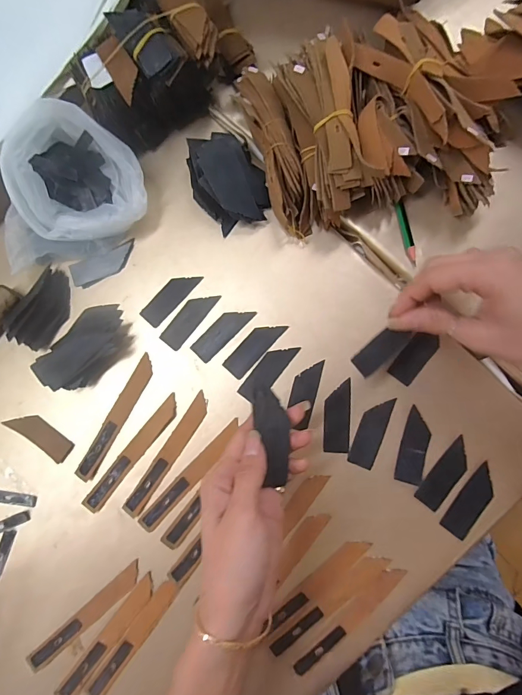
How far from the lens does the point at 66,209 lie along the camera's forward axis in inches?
14.13

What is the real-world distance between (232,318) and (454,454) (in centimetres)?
23.0

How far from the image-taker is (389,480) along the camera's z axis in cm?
32.2

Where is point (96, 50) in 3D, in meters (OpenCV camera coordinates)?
(-0.142, -0.256, 0.323)

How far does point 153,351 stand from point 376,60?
1.035 ft

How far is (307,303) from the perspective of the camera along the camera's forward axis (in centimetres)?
34.7

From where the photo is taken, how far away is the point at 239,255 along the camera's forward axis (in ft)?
1.17

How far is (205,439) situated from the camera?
13.50 inches

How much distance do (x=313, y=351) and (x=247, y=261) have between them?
106mm

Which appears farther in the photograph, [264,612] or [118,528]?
[118,528]

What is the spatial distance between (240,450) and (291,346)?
0.378 feet

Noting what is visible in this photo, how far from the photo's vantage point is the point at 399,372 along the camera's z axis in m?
0.33

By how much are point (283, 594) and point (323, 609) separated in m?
0.04

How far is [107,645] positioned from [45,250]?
36.0 centimetres

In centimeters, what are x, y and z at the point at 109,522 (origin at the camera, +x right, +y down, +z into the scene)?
(-13.8, 16.0, 34.2)

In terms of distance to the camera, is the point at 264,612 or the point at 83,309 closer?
the point at 264,612

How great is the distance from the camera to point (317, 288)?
34.7cm

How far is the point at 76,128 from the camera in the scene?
1.064ft

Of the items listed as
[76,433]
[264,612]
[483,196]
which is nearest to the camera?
[264,612]

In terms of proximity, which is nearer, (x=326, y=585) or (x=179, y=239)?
(x=326, y=585)

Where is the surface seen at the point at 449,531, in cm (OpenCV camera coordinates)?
(15.9, 15.5, 31.5)

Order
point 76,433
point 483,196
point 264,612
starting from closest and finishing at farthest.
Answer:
point 264,612 → point 483,196 → point 76,433

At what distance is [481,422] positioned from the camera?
0.33m
